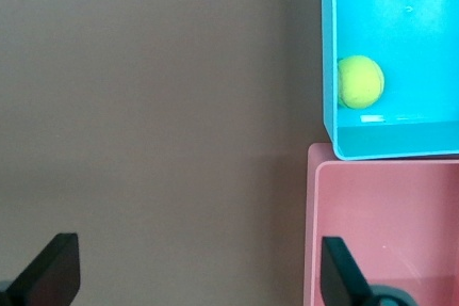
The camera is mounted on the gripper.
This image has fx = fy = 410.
how much left or right till im lined up with the tennis ball
a) right: 169 millimetres
b) left: 169 millimetres
=> a
How far ahead of the fingertips is the tennis ball, measured along the gripper's pointing direction?
a) 626 millimetres
b) 174 millimetres
c) 92 millimetres
d) 330 millimetres
=> d
vertical offset, wrist-cam image, gripper line to the tennis ball
a) down: 43 millimetres
b) up: 43 millimetres
=> b
